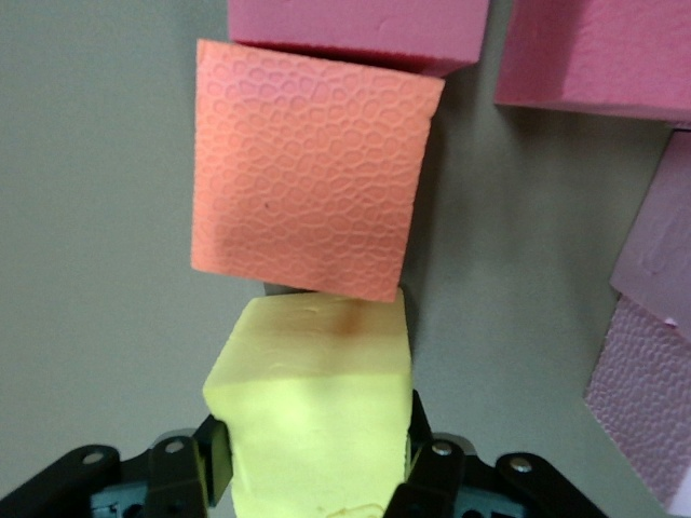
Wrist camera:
Is the orange block @ (x=308, y=178) wider than 10 cm across? Answer yes or no. -> no
Using the yellow block @ (x=315, y=410) as the anchor, which vertical direction in the image is the orange block @ (x=308, y=178)? Answer up or down. -> up
